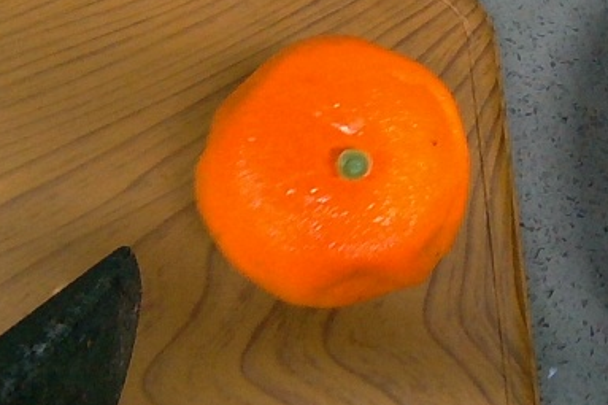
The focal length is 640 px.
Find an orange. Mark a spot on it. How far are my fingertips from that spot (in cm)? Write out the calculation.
Where the fingertips would meet: pixel (404, 273), depth ≈ 10.2 cm
Orange: pixel (332, 169), depth ≈ 15.0 cm
Ahead = object depth - fingertip depth = 15.0 - 10.2 = 4.8 cm
Right of the fingertips ≈ -1.2 cm
Down from the fingertips ≈ -1.6 cm
Straight-line distance = sqrt(ahead^2 + right^2 + down^2) = sqrt(4.8^2 + (-1.2)^2 + (-1.6)^2) = 5.2 cm
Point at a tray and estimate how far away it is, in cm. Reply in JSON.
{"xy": [21, 110], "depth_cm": 20.0}
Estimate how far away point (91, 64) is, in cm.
20.6
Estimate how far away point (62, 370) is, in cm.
7.7
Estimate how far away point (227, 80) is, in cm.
21.1
